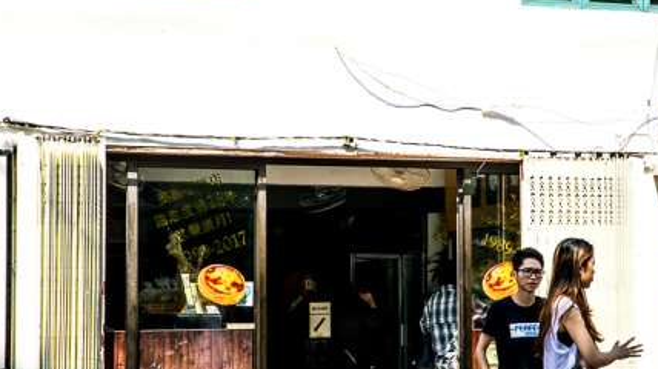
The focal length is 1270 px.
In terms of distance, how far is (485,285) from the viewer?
9974 millimetres

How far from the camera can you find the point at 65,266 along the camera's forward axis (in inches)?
341

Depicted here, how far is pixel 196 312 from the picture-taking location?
367 inches

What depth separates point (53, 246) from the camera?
8655mm

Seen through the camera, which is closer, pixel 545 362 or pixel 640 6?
pixel 545 362

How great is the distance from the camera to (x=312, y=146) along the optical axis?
9.37 metres

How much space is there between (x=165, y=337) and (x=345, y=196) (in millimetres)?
3927

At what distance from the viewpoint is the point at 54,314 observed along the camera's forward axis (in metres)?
8.65

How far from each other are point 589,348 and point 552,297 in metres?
0.36

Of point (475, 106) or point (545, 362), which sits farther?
point (475, 106)

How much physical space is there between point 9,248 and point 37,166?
1.92 ft

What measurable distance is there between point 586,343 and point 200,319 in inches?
133

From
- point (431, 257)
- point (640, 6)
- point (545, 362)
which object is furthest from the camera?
point (431, 257)

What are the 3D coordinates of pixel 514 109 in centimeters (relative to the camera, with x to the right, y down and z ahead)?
(144, -58, 983)

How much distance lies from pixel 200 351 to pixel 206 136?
5.16 feet

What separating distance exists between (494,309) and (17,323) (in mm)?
3230

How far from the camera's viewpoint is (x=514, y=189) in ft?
32.5

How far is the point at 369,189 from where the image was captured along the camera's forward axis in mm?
12849

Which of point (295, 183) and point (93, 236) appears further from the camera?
point (295, 183)

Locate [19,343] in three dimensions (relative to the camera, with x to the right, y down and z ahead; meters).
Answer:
(-2.11, 1.08, 8.62)

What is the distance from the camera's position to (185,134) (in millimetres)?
9082

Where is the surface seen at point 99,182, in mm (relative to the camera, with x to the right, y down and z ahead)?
(-1595, -16, 8769)

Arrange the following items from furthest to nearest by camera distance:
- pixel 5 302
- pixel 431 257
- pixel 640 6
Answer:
pixel 431 257
pixel 640 6
pixel 5 302
